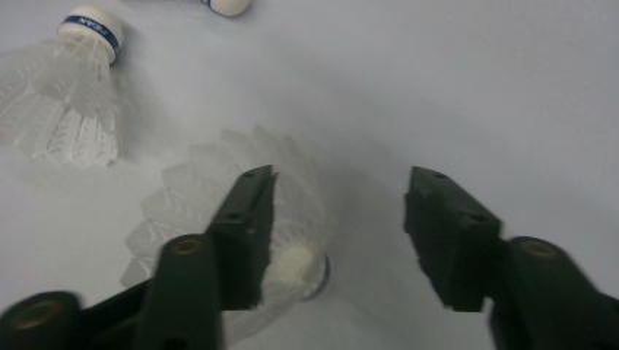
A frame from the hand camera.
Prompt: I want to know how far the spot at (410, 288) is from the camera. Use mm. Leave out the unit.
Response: 154

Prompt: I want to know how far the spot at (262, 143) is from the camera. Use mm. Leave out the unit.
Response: 170

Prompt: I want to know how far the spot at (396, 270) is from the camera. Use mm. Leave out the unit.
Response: 156

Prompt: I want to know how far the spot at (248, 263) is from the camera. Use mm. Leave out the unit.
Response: 71

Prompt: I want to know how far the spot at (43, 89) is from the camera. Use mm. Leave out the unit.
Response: 121

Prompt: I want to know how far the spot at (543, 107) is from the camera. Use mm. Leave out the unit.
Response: 176

